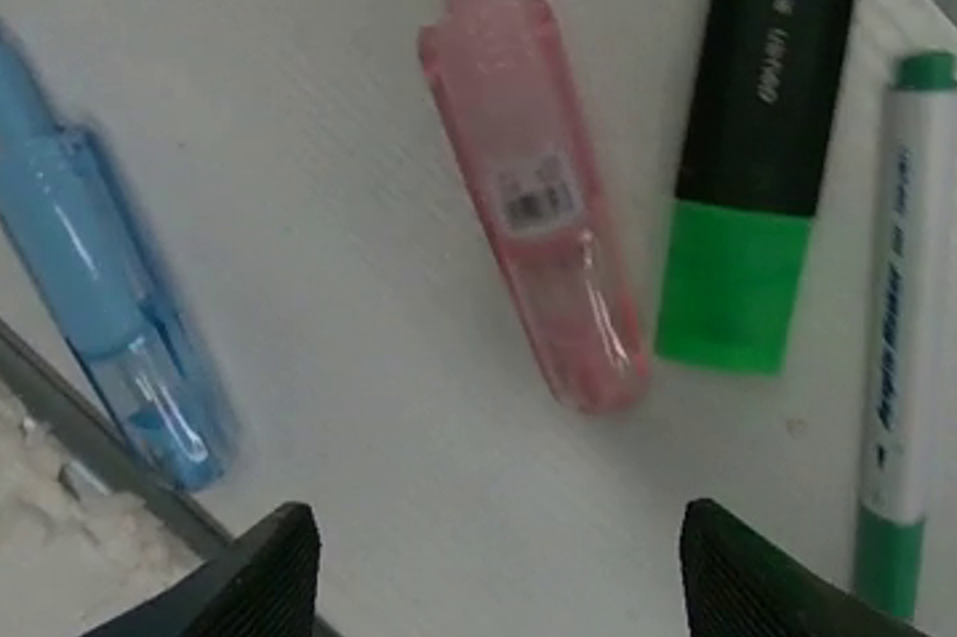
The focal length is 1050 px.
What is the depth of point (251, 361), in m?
0.24
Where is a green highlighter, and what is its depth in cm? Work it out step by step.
Pixel: (774, 46)
Endpoints: (701, 65), (837, 90)
Apparent size = √((837 − 701)² + (90 − 65)²) = 138 px
Actual size ≈ 2.5 cm
Distance = focal length × actual size / apparent size = 1050 × 2.5 / 138 = 19.0 cm
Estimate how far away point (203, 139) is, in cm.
22.2
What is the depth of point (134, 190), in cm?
22.8
